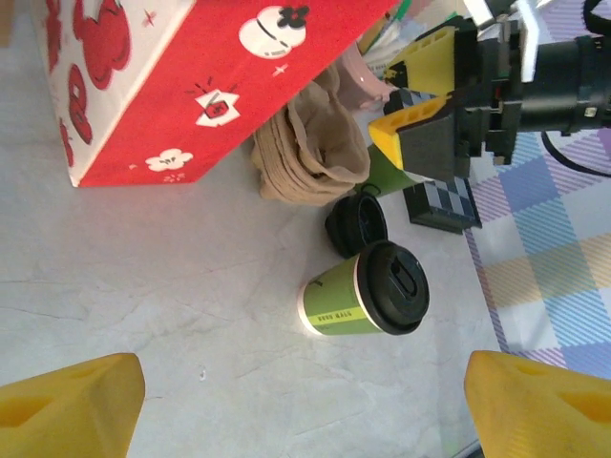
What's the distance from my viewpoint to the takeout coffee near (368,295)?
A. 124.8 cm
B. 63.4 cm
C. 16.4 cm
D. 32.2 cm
D
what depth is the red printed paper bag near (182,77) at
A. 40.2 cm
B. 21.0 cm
B
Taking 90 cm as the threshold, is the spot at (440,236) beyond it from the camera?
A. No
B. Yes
A
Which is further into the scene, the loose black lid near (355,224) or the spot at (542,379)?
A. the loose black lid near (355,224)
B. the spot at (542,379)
A
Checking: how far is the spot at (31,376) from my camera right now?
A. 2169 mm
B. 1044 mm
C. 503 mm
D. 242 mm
D
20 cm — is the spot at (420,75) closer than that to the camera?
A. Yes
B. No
B
